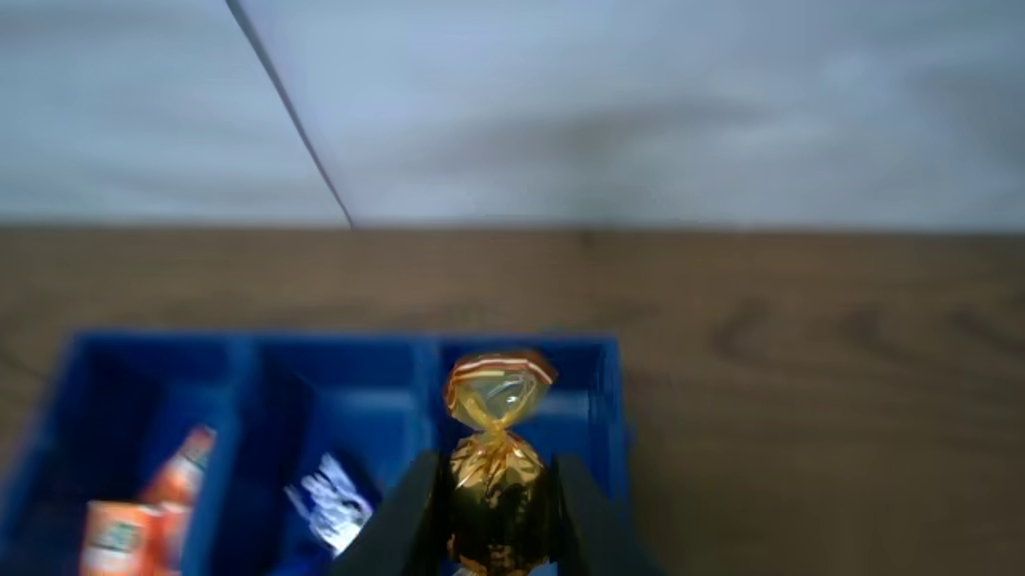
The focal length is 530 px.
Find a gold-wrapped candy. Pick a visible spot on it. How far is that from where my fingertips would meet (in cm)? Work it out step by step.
Where the fingertips would meet: at (511, 453), depth ≈ 9.9 cm
Gold-wrapped candy: at (500, 383), depth ≈ 9.3 cm
Forward = object depth − fingertip depth = 9.3 − 9.9 = -0.6 cm
Right of the fingertips ≈ -0.2 cm
Down from the fingertips ≈ -1.4 cm
Distance = √(forward² + right² + down²) = √((-0.6)² + (-0.2)² + (-1.4)²) = 1.5 cm
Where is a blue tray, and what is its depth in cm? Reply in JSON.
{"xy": [300, 394], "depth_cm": 32.3}
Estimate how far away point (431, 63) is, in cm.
26.0
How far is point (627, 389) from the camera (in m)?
0.345
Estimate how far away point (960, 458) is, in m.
0.317
